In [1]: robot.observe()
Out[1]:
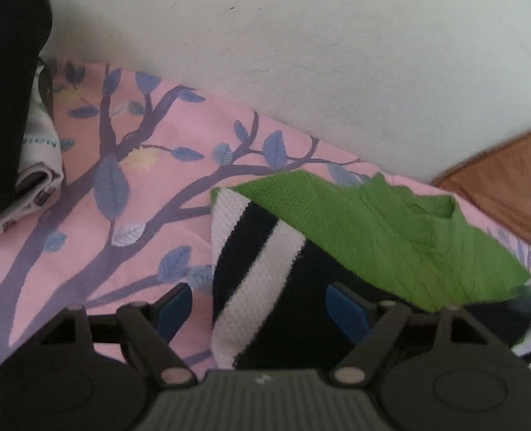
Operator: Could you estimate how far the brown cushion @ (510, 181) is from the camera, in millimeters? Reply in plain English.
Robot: From the lens, the brown cushion @ (510, 181) is about 312 mm away.
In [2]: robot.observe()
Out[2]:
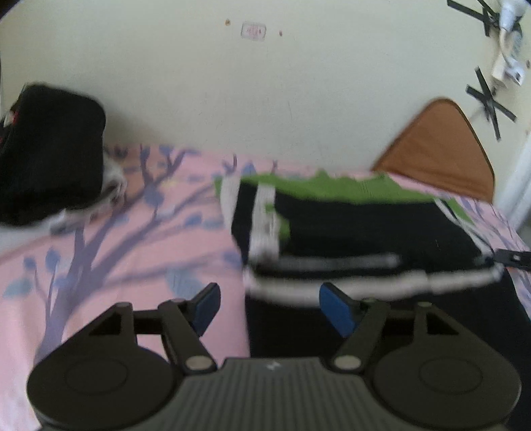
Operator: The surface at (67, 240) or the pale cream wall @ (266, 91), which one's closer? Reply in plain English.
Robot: Between the pale cream wall @ (266, 91) and the surface at (67, 240), the lens is nearest to the surface at (67, 240).
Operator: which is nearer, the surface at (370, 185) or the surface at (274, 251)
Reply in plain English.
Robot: The nearer to the camera, of the surface at (370, 185) and the surface at (274, 251), is the surface at (274, 251).
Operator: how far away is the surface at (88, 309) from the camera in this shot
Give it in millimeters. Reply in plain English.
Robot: The camera depth at the surface at (88, 309) is 149 mm.
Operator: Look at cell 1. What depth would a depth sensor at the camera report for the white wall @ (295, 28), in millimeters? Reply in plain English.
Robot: The distance between the lens and the white wall @ (295, 28) is 218 mm.
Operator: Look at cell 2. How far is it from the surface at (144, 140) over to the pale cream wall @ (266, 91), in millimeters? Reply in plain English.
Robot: The 3D distance between the surface at (144, 140) and the pale cream wall @ (266, 91) comes to 217 mm.
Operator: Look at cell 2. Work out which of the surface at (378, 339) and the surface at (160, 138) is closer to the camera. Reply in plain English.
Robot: Of the surface at (378, 339) and the surface at (160, 138), the one in front from the camera's view is the surface at (378, 339).
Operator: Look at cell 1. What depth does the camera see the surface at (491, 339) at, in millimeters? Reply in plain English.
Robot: Along the camera's viewing axis, the surface at (491, 339) is 64 mm out.
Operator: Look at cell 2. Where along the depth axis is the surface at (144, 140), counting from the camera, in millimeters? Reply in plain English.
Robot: The distance from the camera to the surface at (144, 140) is 380 mm.
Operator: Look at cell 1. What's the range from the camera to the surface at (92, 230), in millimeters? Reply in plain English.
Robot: The surface at (92, 230) is at a depth of 161 mm.
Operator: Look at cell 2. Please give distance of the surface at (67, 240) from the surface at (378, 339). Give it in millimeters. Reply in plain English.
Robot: The distance separating the surface at (67, 240) and the surface at (378, 339) is roughly 276 mm.
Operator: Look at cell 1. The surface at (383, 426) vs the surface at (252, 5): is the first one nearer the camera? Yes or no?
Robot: Yes
